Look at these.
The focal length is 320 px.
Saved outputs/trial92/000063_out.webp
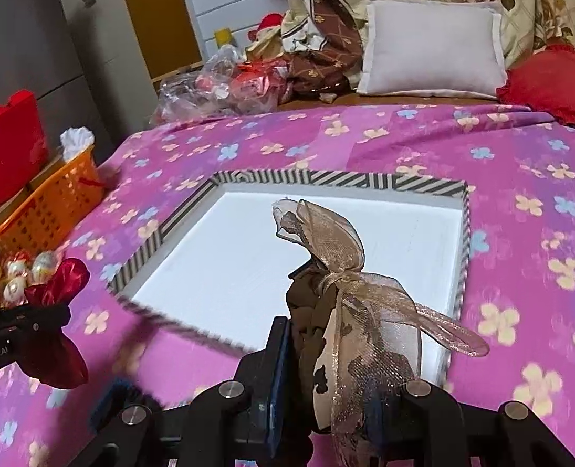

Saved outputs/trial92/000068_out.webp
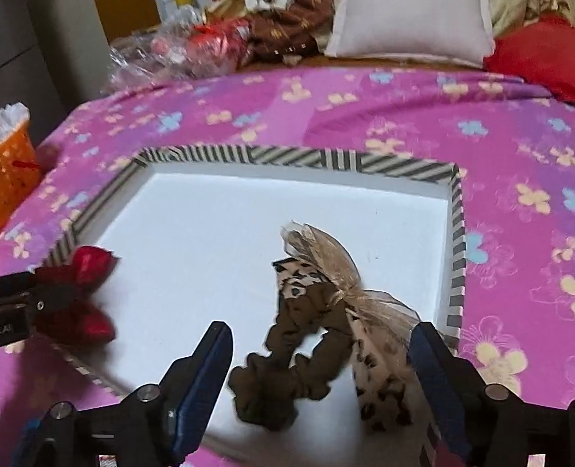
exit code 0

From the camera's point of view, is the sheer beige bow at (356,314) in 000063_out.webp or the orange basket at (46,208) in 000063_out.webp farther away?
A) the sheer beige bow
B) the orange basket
B)
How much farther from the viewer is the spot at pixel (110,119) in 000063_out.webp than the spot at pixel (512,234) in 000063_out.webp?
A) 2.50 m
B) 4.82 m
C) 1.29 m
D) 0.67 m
C)
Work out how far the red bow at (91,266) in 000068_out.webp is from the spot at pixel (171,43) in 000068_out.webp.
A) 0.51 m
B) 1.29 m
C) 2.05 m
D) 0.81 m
D)
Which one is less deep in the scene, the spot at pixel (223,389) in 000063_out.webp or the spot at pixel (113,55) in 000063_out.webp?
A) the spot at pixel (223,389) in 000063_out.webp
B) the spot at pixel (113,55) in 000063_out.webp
A)
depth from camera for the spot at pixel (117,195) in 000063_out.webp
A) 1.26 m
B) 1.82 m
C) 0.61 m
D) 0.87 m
C)
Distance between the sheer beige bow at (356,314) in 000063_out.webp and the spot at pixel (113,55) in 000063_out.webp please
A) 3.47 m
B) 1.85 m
B)
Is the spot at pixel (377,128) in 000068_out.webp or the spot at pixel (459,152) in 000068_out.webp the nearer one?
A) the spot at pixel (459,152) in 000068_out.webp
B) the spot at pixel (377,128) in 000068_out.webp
A)
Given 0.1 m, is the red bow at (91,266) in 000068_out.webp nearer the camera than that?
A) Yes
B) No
B)
